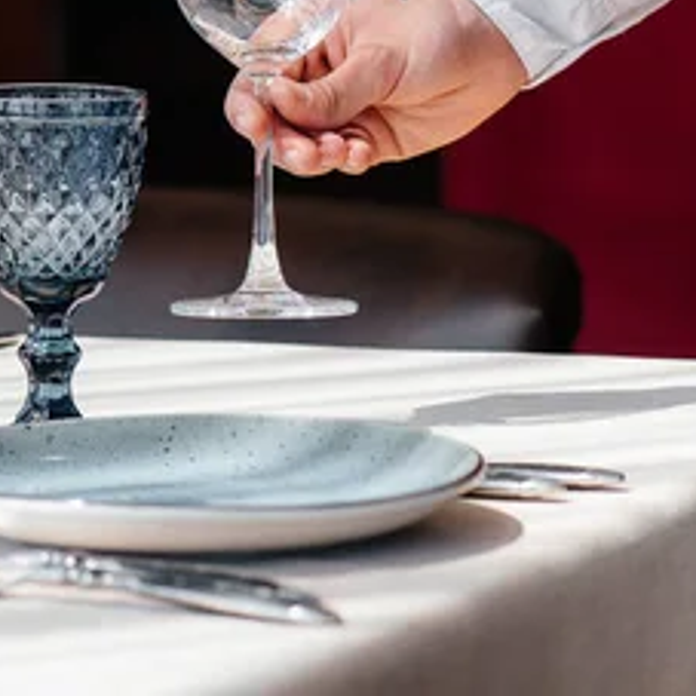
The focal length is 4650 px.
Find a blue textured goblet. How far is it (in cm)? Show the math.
Location: (50, 210)
Endpoints: (50, 84), (50, 418)
Apparent size = 418 - 84 = 334 px
Actual size ≈ 14.9 cm
Depth = focal length * actual size / apparent size = 4650 * 14.9 / 334 = 207.4 cm
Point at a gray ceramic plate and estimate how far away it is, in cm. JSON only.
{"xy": [191, 482], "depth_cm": 189.8}
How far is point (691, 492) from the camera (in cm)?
197.2
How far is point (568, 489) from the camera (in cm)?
195.5
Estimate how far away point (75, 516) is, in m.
1.762
